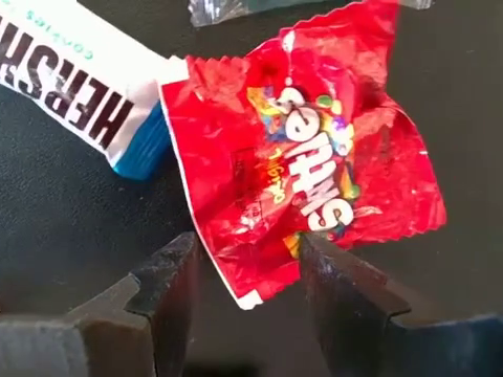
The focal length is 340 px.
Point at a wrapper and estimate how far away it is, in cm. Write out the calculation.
Position in the image: (299, 145)
Endpoints: (186, 193), (410, 120)
Size in the image = sqrt((410 - 186)^2 + (193 - 120)^2) = 236 px
True size: about 6.6 cm
Depth = focal length * true size / size in the image = 340 * 6.6 / 236 = 9.5 cm
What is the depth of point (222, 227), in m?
0.093
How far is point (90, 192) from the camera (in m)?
0.097
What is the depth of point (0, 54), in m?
0.077
